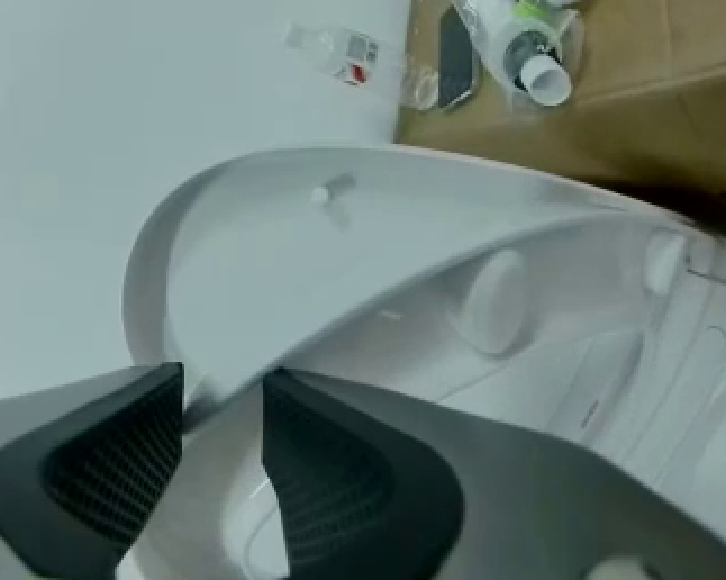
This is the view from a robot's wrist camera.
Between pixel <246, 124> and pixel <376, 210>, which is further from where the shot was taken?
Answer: pixel <246, 124>
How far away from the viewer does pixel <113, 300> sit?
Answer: ~487 millimeters
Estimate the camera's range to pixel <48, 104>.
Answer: ~336 millimeters
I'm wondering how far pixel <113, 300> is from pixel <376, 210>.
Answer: ~486 millimeters
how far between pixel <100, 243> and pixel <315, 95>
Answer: ~445 millimeters
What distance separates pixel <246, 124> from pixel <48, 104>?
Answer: ~357 millimeters
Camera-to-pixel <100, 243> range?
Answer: ~447 millimeters
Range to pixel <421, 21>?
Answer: ~445 millimeters
